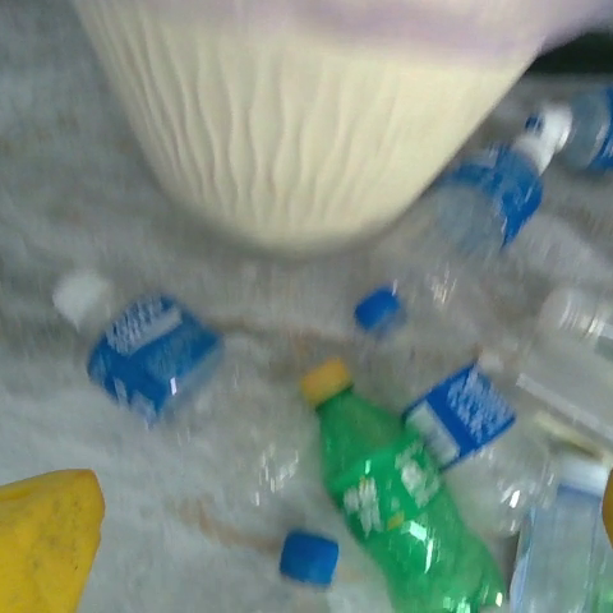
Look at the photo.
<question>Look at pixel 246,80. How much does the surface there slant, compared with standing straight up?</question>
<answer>2°.</answer>
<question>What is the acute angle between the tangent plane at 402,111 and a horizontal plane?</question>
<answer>89°.</answer>
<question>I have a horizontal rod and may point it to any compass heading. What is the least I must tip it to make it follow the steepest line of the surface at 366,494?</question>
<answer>32°.</answer>
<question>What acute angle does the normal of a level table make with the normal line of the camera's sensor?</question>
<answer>18°.</answer>
